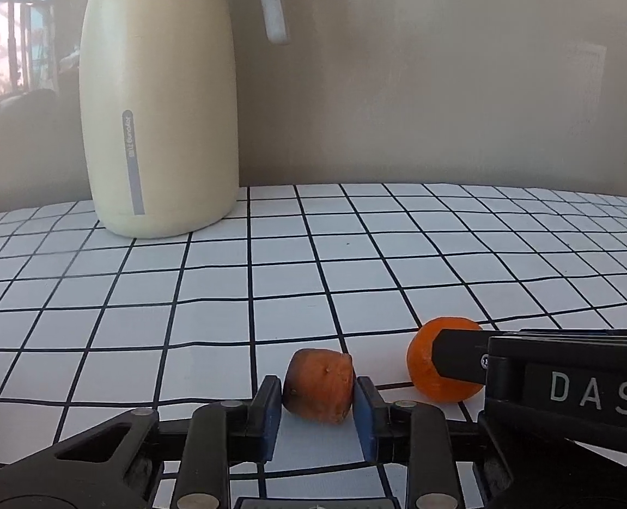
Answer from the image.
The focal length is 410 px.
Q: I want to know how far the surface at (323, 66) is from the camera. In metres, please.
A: Somewhere near 0.392 metres.
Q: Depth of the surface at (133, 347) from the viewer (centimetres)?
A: About 20.0 centimetres.
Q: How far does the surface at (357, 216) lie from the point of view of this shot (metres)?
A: It's about 0.352 metres away.
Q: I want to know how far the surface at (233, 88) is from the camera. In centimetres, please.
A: It's 30.9 centimetres away.
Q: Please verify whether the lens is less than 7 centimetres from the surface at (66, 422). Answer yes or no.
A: no
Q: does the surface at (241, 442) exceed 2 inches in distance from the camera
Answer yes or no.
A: yes
